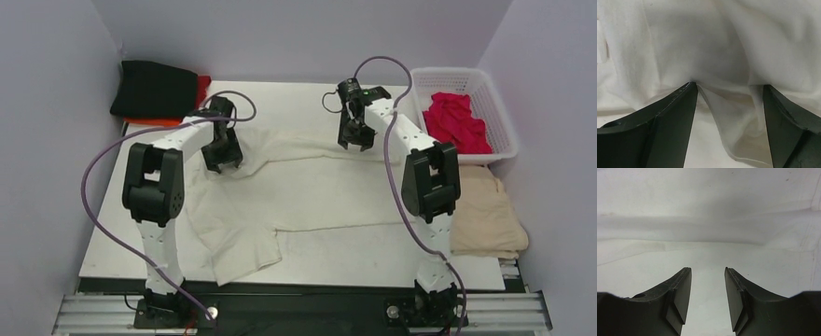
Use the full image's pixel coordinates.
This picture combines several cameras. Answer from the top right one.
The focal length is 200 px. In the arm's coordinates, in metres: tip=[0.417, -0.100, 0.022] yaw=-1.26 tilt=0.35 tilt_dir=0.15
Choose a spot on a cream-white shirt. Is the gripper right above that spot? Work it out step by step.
Cream-white shirt: pixel (742, 43)
Spot straight below the gripper: (729, 83)
Error right in the picture ≈ 0.009 m
Error up in the picture ≈ 0.033 m
Picture right, in the arm's axes = (cos(yaw), sin(yaw)) = (cos(-1.26), sin(-1.26)) = (0.306, -0.952)
Picture up, in the arm's axes = (-sin(yaw), cos(yaw)) = (0.952, 0.306)
Move = error right * picture right + error up * picture up = 0.009 * (0.306, -0.952) + 0.033 * (0.952, 0.306) = (0.034, 0.002) m
New position = tip + move = (0.417, -0.100) + (0.034, 0.002) = (0.451, -0.098) m
Distance to move = sqrt(0.034^2 + 0.002^2) = 0.034 m
Lined up (within 0.02 m)? 0.034 >= 0.02, so no
